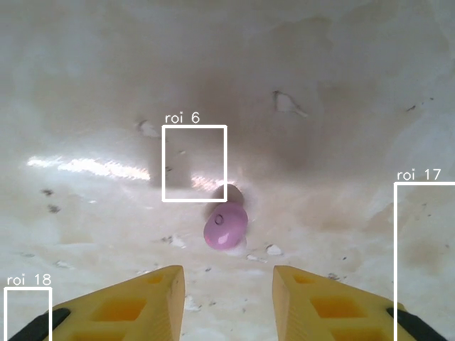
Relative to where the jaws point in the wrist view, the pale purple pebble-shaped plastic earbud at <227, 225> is 0.005 meters up.
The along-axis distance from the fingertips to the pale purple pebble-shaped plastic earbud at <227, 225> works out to 0.023 meters.
